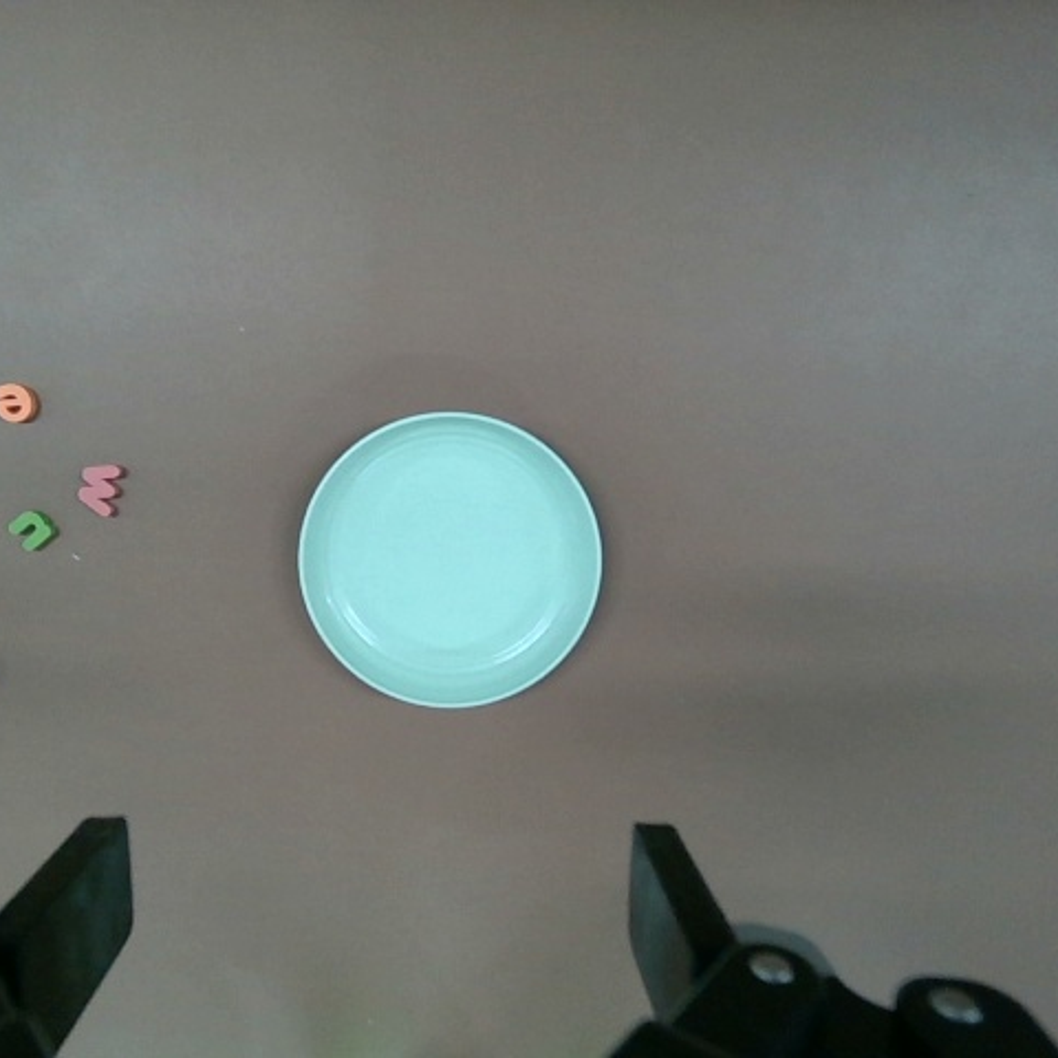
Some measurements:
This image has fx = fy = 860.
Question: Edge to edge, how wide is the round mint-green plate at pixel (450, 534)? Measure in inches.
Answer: About 7.8 in

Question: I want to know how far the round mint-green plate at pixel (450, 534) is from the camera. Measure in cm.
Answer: About 57.5 cm

